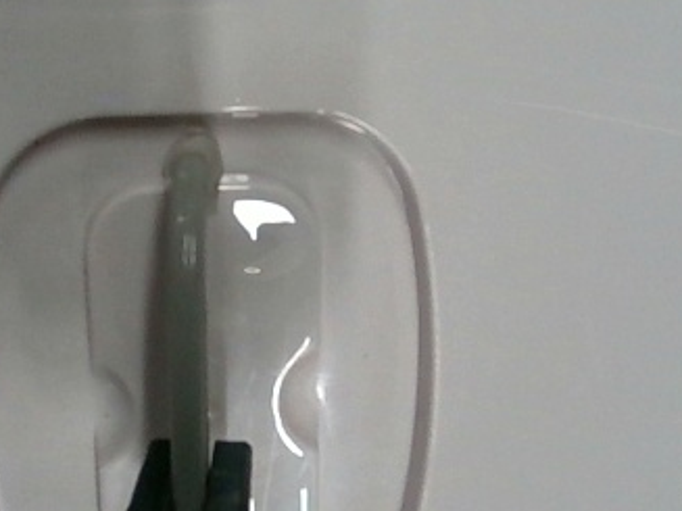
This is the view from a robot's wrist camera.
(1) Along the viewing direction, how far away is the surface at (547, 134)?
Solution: Around 19.9 cm.
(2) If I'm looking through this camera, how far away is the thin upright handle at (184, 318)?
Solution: Maybe 18.5 cm.
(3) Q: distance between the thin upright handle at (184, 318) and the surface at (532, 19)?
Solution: About 10.6 cm.
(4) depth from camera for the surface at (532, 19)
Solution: Approximately 19.0 cm.
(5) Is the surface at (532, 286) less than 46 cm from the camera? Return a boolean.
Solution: true
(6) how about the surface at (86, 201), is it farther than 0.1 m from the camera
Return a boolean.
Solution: true
